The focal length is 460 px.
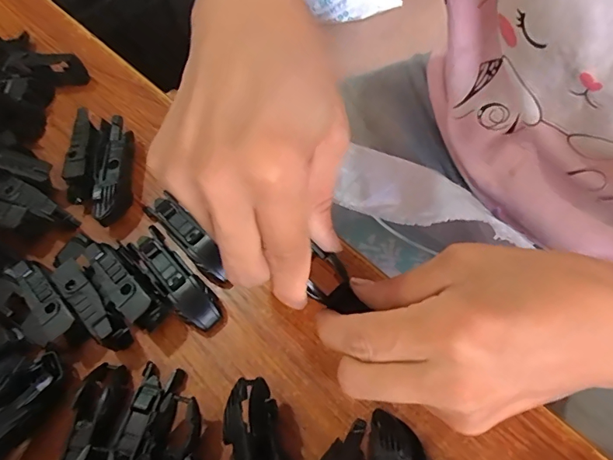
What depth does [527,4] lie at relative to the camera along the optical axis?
231mm

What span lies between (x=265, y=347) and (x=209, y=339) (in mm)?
30

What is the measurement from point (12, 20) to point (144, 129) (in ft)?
0.61

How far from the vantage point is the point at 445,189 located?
0.34m

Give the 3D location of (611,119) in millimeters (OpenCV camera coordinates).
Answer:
(158, -57, 238)

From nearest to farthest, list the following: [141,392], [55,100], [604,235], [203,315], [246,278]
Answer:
[246,278] < [141,392] < [203,315] < [604,235] < [55,100]

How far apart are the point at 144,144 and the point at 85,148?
38 mm

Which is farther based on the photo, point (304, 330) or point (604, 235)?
point (604, 235)

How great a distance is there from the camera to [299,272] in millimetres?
183

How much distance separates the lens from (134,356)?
23.7 centimetres

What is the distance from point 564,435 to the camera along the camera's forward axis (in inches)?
7.69

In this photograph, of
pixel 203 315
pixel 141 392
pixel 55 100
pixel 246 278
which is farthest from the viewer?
pixel 55 100

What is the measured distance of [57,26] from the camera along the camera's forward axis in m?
0.38

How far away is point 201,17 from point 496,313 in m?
0.15

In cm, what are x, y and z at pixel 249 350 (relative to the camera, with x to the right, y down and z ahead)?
(-2.9, 6.1, 22.9)

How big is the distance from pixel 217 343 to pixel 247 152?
12.1 cm

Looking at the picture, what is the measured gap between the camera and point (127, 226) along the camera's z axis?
0.27m

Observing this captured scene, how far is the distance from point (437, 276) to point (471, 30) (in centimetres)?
18.3

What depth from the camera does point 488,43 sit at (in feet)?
0.97

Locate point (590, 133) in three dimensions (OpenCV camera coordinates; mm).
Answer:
(160, -55, 261)

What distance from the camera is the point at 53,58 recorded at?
1.055ft

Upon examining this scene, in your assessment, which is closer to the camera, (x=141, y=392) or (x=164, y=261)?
(x=141, y=392)

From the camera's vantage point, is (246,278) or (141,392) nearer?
(246,278)
